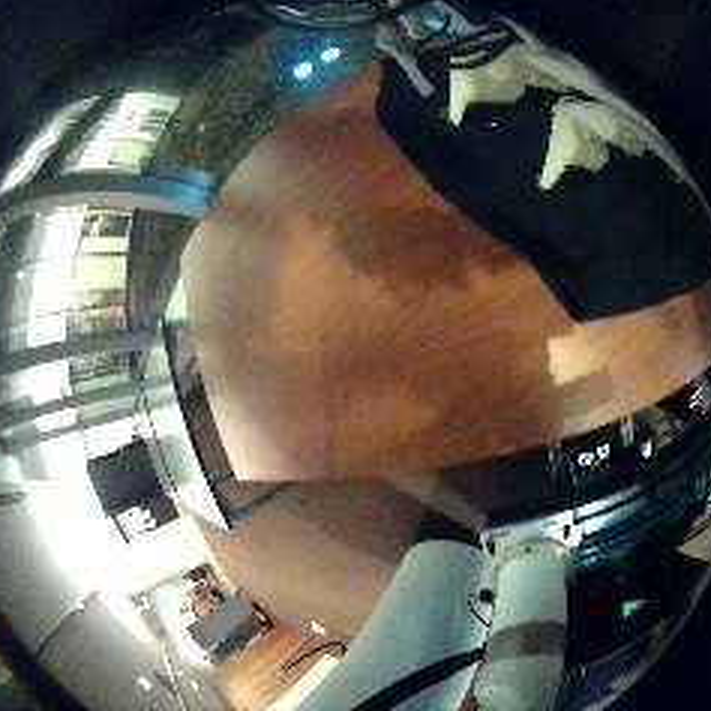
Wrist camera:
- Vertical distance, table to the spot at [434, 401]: 0 cm
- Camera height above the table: 21 cm
